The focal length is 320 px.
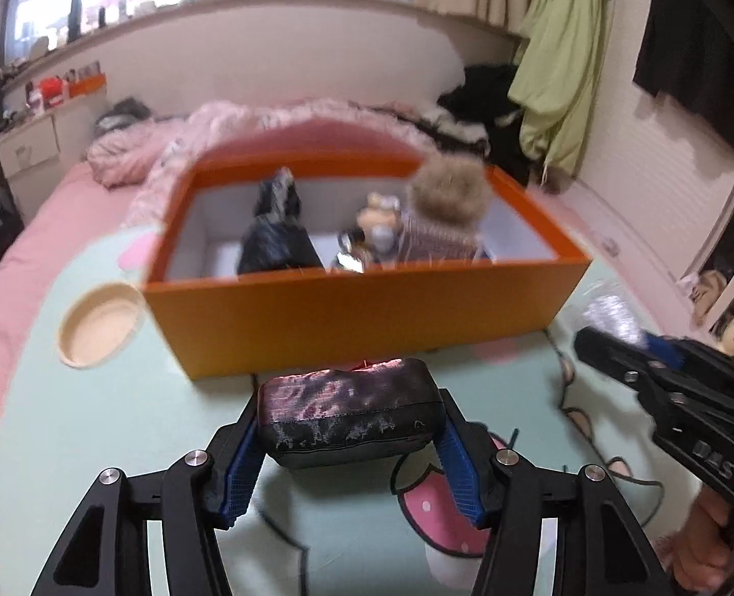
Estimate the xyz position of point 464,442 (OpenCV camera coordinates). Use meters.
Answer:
(0.029, 0.042, 0.084)

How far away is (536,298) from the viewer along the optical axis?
0.571ft

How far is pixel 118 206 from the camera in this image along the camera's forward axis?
590 millimetres

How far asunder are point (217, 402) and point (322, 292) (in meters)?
0.084

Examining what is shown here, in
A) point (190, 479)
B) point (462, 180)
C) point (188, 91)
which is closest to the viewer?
point (190, 479)

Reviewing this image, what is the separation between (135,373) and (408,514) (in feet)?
0.549

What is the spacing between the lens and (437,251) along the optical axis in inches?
7.26

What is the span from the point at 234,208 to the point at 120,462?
17.6 centimetres

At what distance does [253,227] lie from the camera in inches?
7.17

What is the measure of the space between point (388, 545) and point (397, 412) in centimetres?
7.1

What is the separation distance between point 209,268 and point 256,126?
0.448 meters

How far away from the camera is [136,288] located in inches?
7.45

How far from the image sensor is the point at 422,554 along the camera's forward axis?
0.104 metres

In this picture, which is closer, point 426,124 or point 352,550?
point 352,550

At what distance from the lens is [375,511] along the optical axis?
0.118 metres

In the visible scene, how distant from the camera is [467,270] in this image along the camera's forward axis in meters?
0.138

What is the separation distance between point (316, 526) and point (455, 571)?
0.067 metres

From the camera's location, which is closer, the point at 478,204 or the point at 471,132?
the point at 478,204

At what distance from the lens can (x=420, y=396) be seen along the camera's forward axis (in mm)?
100

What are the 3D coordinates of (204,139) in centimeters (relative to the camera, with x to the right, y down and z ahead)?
(-34.7, -35.3, 56.3)

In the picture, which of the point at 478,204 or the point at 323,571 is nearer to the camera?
the point at 323,571

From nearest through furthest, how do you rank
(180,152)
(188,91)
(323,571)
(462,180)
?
(323,571), (462,180), (180,152), (188,91)

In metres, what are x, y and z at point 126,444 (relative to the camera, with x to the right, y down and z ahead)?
(-0.123, 0.073, 0.115)
